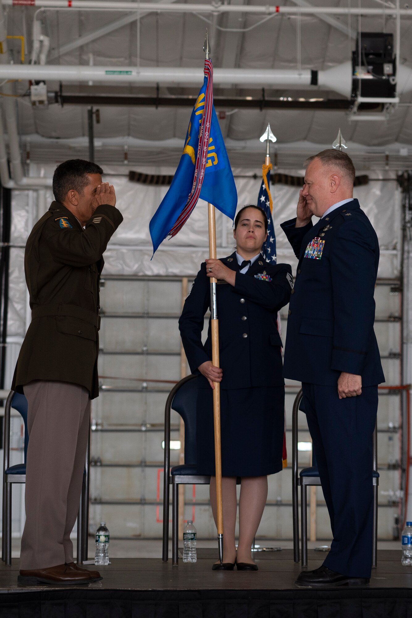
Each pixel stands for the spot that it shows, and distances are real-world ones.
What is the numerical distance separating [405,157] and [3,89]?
620 cm

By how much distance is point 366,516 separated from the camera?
5070 millimetres

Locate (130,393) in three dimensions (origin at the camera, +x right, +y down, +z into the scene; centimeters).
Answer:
(-98, 110, 1753)

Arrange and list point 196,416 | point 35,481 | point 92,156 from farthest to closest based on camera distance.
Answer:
1. point 92,156
2. point 196,416
3. point 35,481

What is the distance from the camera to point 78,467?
566 cm

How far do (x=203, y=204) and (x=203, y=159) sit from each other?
1165cm

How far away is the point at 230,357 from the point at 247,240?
704 mm

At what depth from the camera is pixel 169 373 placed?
58.2ft

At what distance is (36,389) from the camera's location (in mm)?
5352

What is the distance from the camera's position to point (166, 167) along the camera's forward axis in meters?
18.2

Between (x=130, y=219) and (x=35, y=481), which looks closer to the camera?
(x=35, y=481)

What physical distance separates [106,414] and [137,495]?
1137 millimetres

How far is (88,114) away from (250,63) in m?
2.26

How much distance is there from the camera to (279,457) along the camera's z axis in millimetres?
6719

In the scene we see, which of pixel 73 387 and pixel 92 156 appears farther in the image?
pixel 92 156

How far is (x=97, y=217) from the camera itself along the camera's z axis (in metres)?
5.53

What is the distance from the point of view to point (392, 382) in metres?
17.7

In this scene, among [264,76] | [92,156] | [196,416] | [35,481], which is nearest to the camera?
[35,481]

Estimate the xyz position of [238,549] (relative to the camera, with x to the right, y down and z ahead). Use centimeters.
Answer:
(15, 112, 626)

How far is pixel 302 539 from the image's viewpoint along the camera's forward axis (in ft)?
22.4

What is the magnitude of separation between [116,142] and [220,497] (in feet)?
40.8

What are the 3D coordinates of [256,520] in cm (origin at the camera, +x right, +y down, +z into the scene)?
(24, 101, 642)

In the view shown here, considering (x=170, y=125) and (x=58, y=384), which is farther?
(x=170, y=125)
